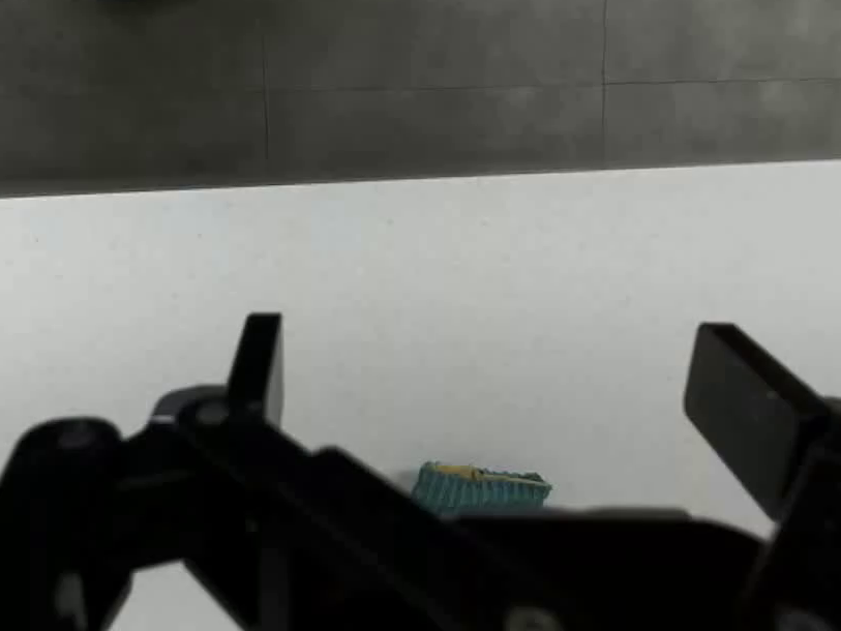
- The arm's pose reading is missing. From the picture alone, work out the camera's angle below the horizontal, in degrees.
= 72
